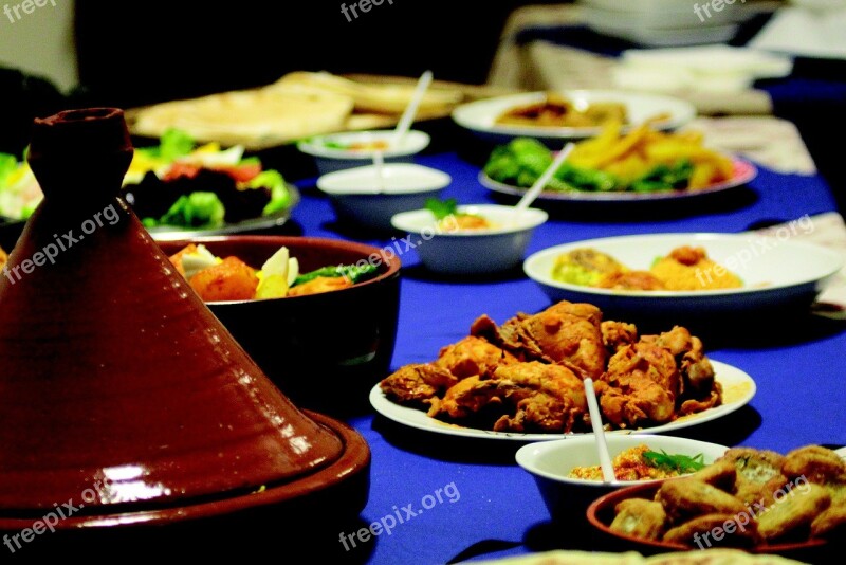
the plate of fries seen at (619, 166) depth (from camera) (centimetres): 206.6
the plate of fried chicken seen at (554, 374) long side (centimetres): 25.1
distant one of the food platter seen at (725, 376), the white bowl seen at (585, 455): food platter
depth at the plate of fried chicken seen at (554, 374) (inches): 47.8
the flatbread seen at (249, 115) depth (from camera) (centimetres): 242.3
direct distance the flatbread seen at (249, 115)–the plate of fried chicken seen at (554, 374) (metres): 1.281
